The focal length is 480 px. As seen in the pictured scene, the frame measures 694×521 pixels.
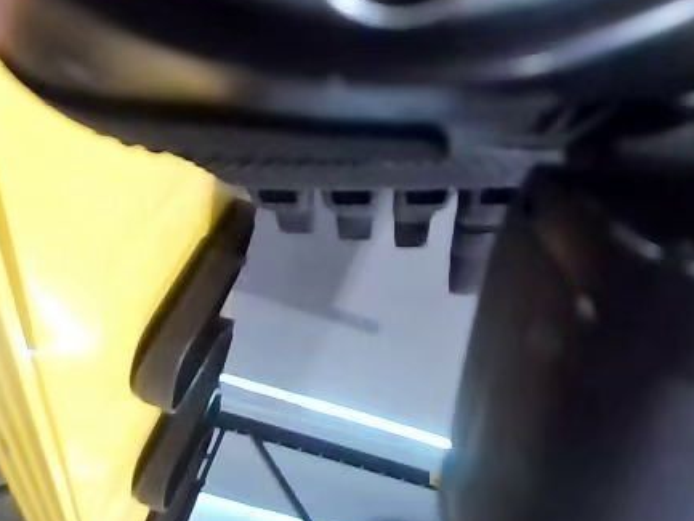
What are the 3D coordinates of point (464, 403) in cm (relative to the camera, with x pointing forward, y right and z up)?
(6.8, 1.7, -2.1)

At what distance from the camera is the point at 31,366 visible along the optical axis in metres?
0.30

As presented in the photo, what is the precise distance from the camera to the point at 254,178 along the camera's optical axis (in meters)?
0.07

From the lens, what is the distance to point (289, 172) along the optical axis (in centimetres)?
6.9

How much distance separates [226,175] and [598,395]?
57 millimetres

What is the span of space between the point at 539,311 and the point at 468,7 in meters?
0.03

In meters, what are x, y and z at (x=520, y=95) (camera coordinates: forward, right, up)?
(0.049, 0.018, 0.017)

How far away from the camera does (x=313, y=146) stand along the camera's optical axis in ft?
0.20

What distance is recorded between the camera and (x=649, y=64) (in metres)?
0.04

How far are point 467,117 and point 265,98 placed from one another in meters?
0.02

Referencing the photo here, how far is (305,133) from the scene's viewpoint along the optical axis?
58 millimetres

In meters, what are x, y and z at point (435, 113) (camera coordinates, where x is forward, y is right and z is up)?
(0.052, 0.010, 0.016)

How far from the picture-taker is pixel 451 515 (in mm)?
70

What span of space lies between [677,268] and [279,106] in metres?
0.04

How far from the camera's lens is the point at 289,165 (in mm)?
67

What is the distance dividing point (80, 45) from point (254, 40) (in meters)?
0.02

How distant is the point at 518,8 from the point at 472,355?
0.139 ft

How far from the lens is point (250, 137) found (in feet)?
0.19
